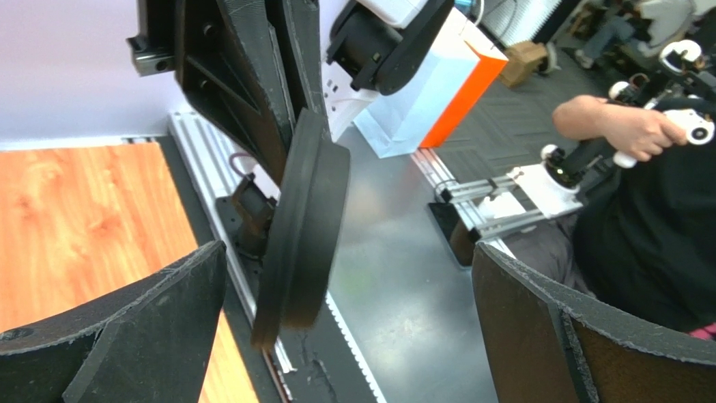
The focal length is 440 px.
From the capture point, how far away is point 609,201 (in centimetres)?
111.6

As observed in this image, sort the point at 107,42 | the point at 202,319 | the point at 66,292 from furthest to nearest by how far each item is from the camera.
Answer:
the point at 107,42
the point at 66,292
the point at 202,319

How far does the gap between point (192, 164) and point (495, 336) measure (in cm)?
72.3

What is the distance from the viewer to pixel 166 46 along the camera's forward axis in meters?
0.202

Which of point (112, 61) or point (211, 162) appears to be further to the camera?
point (211, 162)

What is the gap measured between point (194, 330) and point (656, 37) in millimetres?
4910

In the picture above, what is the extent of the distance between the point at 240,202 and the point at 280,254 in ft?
1.628

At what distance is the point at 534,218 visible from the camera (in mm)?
1065

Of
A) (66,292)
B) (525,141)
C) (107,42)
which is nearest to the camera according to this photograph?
(66,292)

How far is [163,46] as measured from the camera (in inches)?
7.89

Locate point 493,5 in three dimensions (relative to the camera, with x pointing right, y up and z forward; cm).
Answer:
(134.5, 195.0, 439.4)

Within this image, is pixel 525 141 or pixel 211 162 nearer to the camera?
pixel 211 162

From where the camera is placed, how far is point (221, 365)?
571 millimetres

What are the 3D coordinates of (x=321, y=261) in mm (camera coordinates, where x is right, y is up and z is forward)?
(-11, -18, 132)

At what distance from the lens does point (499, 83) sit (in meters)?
3.910

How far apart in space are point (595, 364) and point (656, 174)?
3.813ft

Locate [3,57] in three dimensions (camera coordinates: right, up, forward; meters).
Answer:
(-0.491, 0.199, 0.597)

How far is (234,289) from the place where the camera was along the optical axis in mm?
650

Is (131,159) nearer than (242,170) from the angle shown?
Yes

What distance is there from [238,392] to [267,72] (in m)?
0.495

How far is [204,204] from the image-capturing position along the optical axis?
2.370ft

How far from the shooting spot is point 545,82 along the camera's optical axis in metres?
4.398

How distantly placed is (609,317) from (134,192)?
28.16 inches
